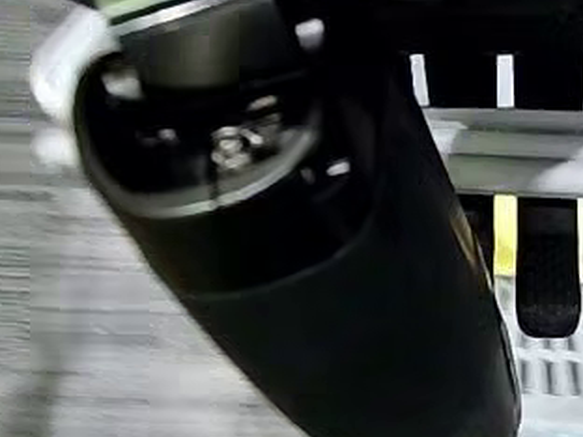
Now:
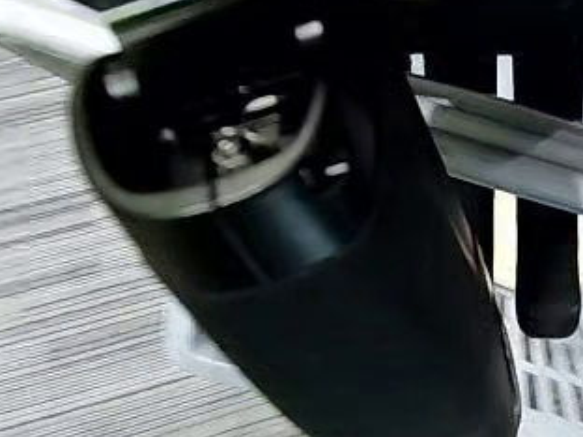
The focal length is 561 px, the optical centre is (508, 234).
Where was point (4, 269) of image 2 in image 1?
hidden
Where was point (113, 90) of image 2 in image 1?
on the gripper
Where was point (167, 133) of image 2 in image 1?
on the gripper
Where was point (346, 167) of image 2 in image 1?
on the gripper
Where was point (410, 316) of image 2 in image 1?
on the gripper
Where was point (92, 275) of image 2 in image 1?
hidden
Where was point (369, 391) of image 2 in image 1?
on the gripper
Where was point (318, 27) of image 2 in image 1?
on the gripper
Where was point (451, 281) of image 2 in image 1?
on the gripper
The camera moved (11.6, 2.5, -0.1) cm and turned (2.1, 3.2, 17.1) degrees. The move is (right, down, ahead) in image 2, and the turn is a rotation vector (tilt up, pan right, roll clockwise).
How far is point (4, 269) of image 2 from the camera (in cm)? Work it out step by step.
Match in image 1: hidden, so can't triangulate
Estimated depth ≈ 61.4 cm
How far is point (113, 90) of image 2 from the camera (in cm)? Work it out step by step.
Match in image 1: it moves with the camera, so can't triangulate
Estimated depth ≈ 5.5 cm
